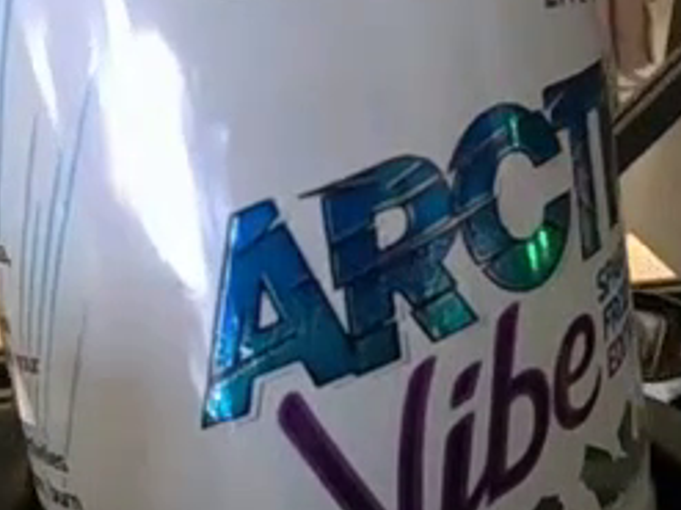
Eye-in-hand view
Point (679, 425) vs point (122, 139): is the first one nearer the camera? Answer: no
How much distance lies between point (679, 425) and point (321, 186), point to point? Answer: 2.0 inches
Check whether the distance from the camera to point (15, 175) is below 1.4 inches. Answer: no
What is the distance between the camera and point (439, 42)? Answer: 2.5 inches
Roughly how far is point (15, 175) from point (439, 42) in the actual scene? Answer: 1.3 inches
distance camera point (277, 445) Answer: 2.5 inches
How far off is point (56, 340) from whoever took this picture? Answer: 2.6 inches
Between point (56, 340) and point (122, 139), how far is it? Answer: 0.7 inches
